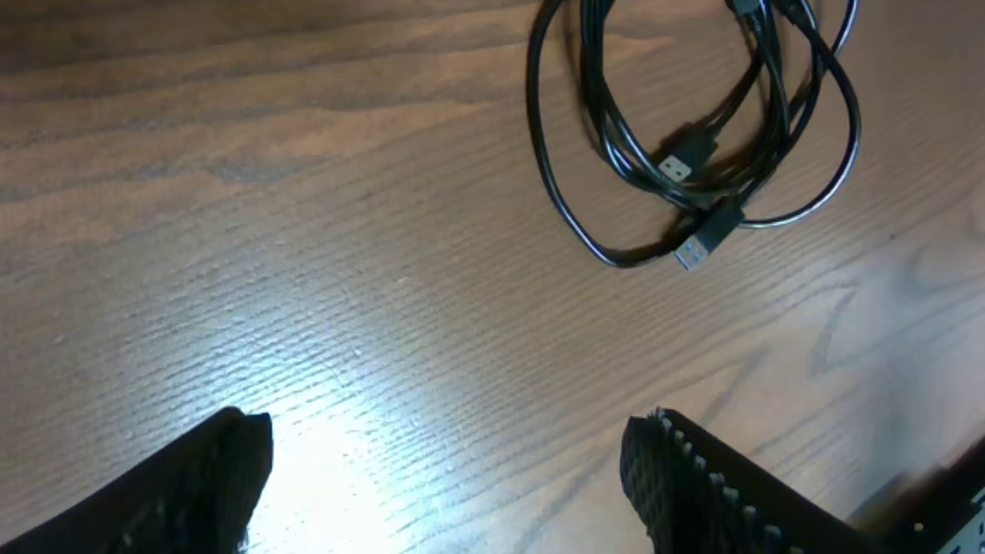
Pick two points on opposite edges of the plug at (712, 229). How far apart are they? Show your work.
True span ≈ 4.1 cm
Endpoints: (680, 264), (737, 204)
Span in the image = √((737 - 680)² + (264 - 204)²) = 83 px
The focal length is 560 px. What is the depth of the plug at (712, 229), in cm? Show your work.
Distance from the camera = focal length · true span / span in the image = 560 · 4.1 / 83 = 27.7 cm
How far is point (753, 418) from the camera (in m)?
0.32
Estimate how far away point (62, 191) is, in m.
0.17
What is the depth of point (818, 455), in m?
0.36
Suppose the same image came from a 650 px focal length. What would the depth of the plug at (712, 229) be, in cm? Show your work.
Distance from the camera = focal length · true span / span in the image = 650 · 4.1 / 83 = 32.1 cm
